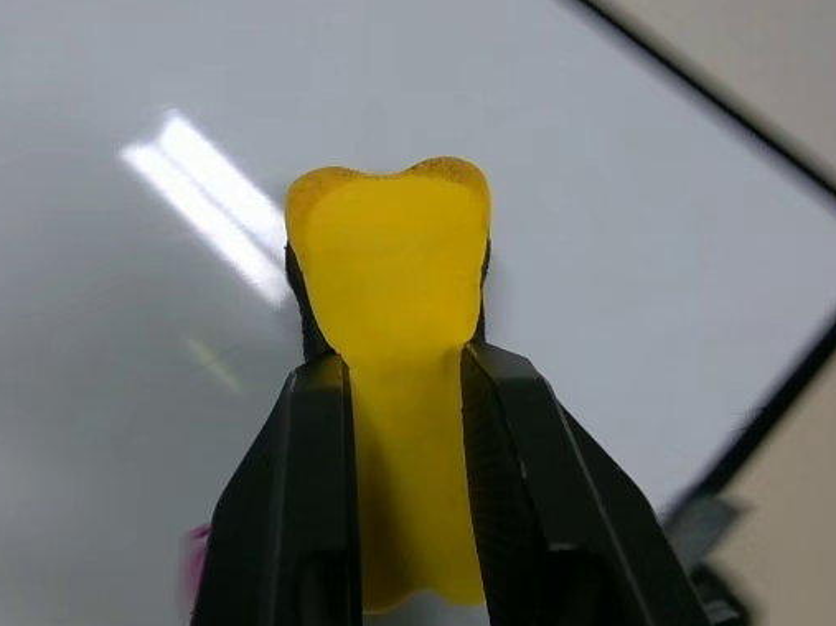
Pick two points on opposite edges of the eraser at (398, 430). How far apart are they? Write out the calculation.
Actual span ≈ 6.7 cm
Edge pixels: (386, 173), (407, 596)
Span in pixels = sqrt((407 - 386)^2 + (596 - 173)^2) = 424 px
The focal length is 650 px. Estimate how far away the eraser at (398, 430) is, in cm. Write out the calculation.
Distance = focal length * actual span / span in pixels = 650 * 6.7 / 424 = 10.3 cm
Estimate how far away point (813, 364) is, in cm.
11.9
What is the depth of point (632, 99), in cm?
13.1
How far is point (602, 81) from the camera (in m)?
0.13
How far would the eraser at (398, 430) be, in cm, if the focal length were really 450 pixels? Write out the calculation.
Distance = focal length * actual span / span in pixels = 450 * 6.7 / 424 = 7.1 cm
